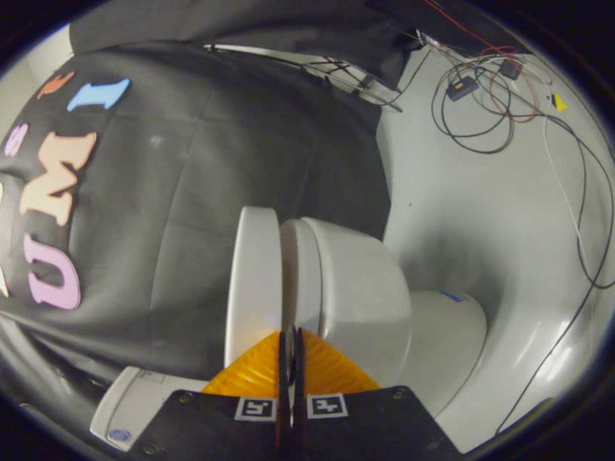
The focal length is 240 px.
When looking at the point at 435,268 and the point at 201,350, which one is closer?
the point at 435,268

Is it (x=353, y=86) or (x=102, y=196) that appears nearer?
(x=102, y=196)

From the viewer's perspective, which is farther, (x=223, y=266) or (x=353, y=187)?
(x=353, y=187)

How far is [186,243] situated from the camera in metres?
0.64

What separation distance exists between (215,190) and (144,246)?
0.995 feet

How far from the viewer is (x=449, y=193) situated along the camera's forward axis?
0.55m

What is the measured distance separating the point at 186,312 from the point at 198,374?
0.35 m

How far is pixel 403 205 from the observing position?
2.402 ft

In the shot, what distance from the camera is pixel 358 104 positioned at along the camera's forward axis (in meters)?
0.86

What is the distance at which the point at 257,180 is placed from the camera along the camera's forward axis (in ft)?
2.20

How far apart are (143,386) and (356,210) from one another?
0.82 m

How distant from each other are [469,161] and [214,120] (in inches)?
28.83

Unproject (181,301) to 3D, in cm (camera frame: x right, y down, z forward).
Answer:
(-40.5, 26.2, 65.5)

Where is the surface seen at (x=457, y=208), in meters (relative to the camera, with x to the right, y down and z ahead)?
(0.382, -0.071, 0.515)

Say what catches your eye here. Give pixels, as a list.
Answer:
- toilet bowl [361, 291]

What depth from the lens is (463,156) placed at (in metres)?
0.50

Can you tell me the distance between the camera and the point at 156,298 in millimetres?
631

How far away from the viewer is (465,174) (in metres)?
0.50
